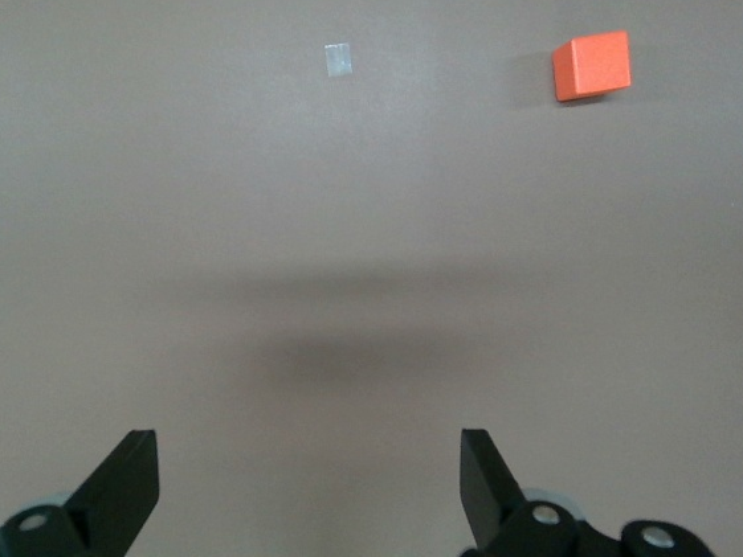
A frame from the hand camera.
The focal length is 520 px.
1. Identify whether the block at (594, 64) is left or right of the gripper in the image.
Right.
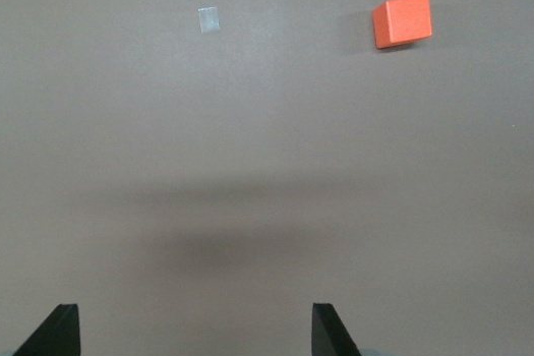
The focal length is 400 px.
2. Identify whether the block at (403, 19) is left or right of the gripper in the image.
Right.
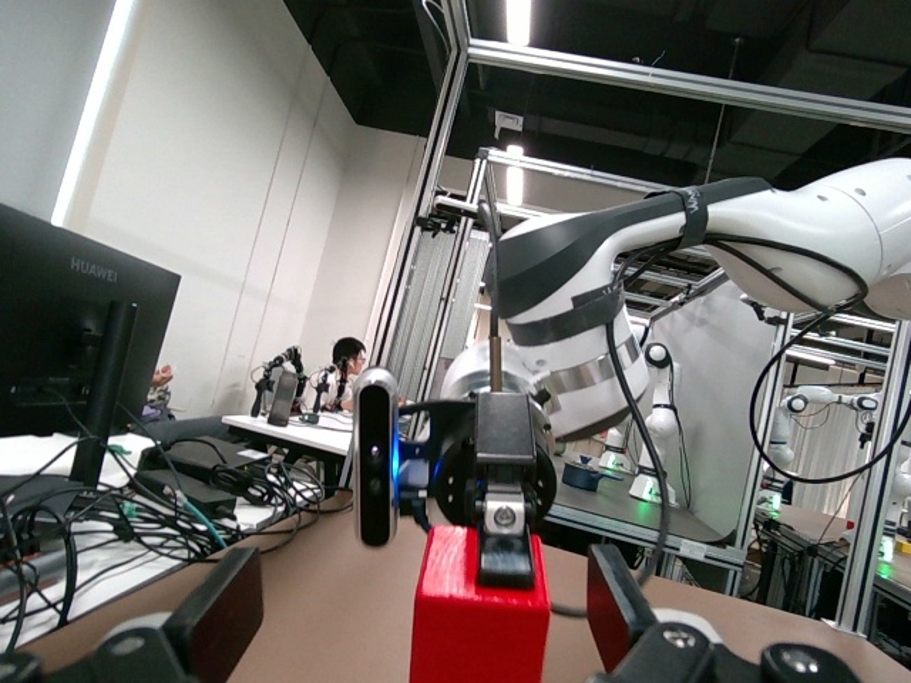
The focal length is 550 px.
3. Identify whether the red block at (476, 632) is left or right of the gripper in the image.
Right.
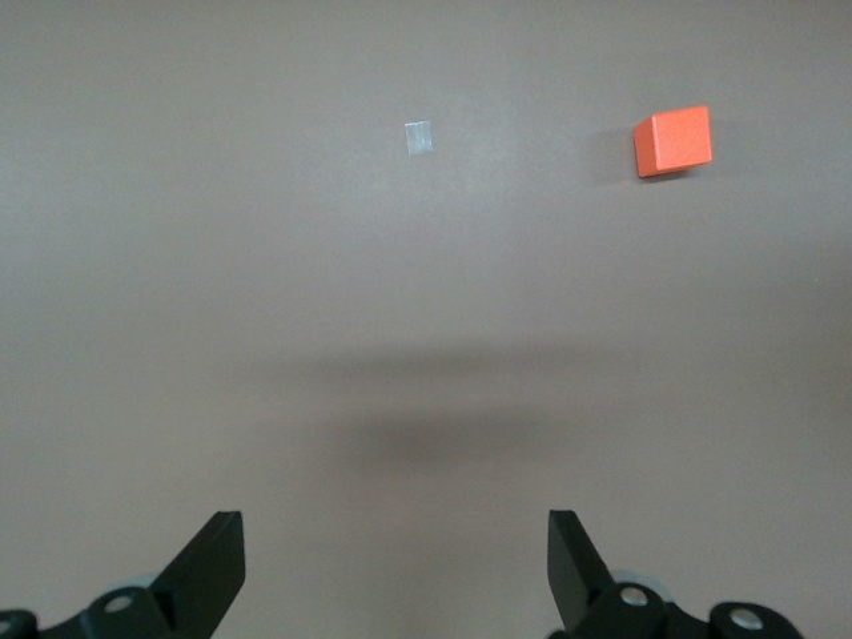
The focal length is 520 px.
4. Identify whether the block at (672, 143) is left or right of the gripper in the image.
Right.
